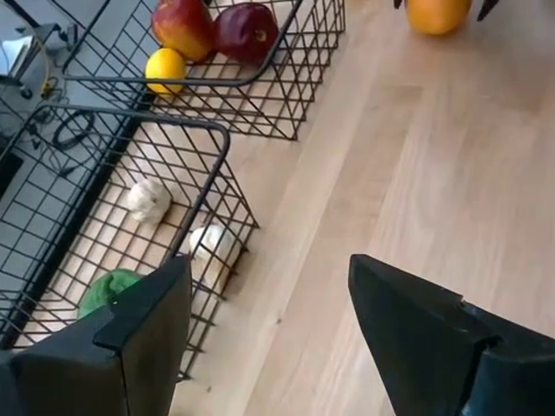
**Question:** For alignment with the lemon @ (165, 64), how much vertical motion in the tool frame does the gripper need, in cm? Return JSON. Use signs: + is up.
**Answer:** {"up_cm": 7.0}

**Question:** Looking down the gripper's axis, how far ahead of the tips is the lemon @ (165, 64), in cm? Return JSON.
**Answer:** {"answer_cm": 42.2}

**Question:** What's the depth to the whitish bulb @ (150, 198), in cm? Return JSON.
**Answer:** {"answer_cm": 40.3}

